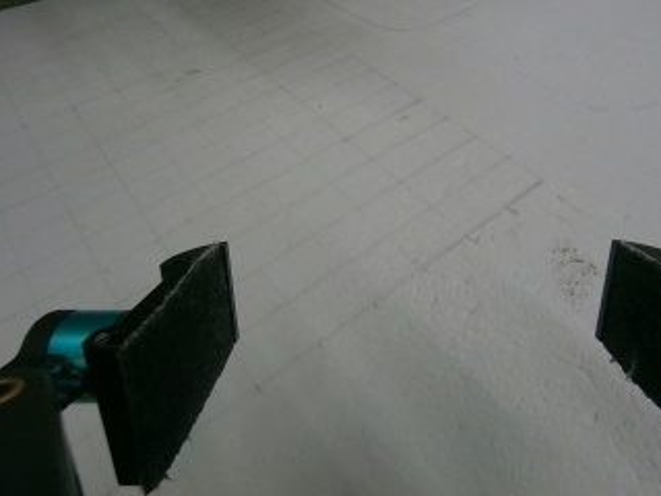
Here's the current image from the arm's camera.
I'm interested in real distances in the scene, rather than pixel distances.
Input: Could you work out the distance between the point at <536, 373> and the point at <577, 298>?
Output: 3.4 cm.
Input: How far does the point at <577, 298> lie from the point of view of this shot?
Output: 15.2 cm.
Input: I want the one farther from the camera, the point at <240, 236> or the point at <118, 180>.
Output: The point at <118, 180>.
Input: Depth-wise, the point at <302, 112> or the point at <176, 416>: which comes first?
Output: The point at <176, 416>.
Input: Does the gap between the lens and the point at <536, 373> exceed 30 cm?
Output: Nope.
